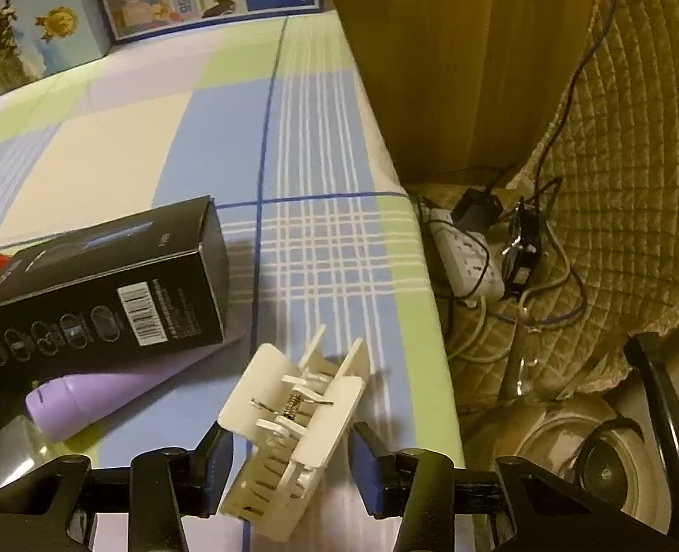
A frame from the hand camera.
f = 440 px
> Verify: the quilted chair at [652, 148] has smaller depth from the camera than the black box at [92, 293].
no
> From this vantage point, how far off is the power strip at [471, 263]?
60.0 centimeters
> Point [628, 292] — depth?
53.9 centimeters
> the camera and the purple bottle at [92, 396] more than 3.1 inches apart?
yes
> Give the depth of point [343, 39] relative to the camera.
43.7 centimeters
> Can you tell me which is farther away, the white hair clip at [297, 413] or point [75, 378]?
point [75, 378]
